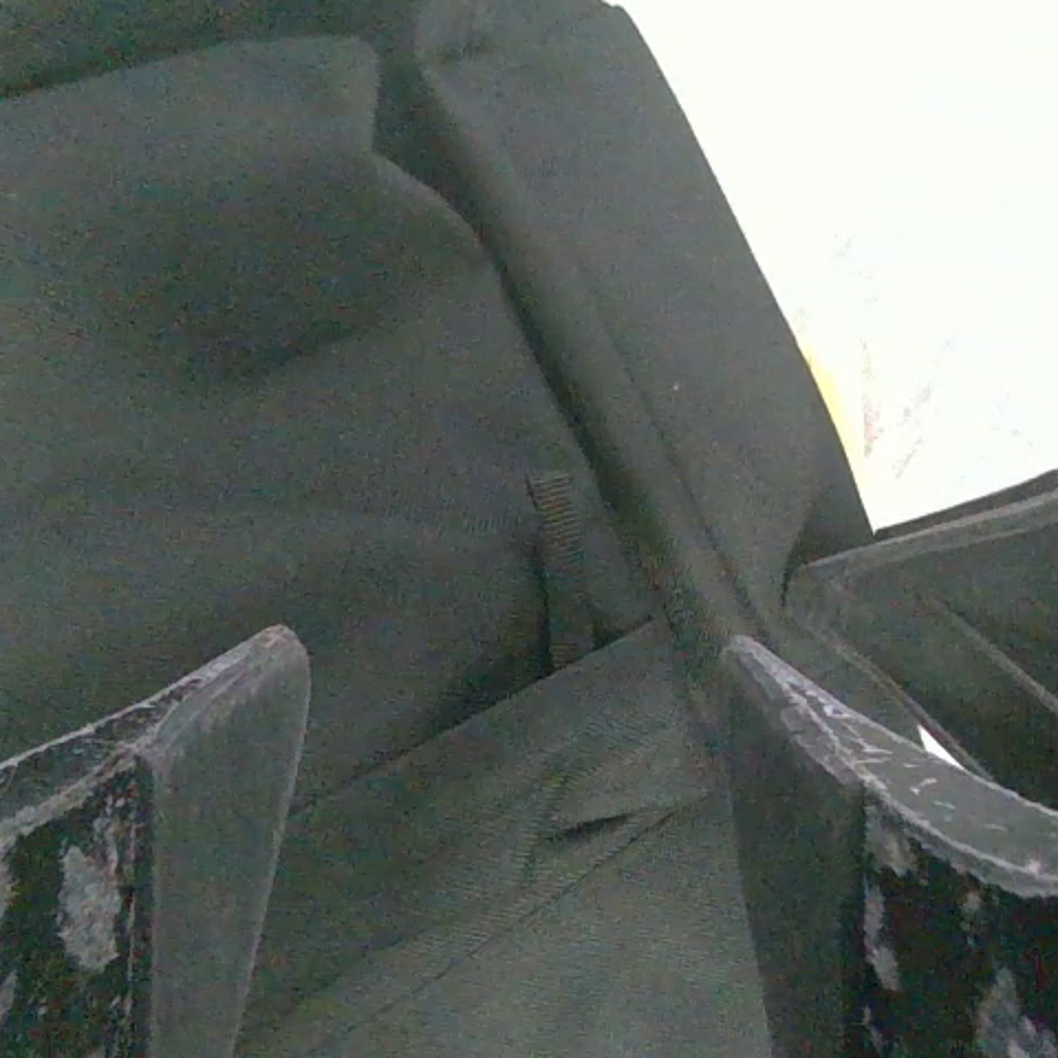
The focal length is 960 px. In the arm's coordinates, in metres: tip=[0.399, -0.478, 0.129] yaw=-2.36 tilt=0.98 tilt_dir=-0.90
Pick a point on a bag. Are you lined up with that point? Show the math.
Bag: pixel (168, 378)
Where the gripper would land if it went straight down: (484, 639)
Offset right in the picture ≈ -0.060 m
Offset up in the picture ≈ 0.048 m
Picture right, in the arm's axes = (cos(yaw), sin(yaw)) = (cos(-2.36), sin(-2.36)) = (-0.710, -0.704)
Picture up, in the arm's axes = (-sin(yaw), cos(yaw)) = (0.704, -0.710)
Move = offset right × picture right + offset up × picture up = -0.060 × (-0.710, -0.704) + 0.048 × (0.704, -0.710) = (0.076, 0.008) m
Target = tip + move = (0.399, -0.478) + (0.076, 0.008) = (0.475, -0.470) m
Distance to move = √(0.076² + 0.008²) = 0.076 m
Lined up (within 0.02 m)? 0.076 ≥ 0.02, so no
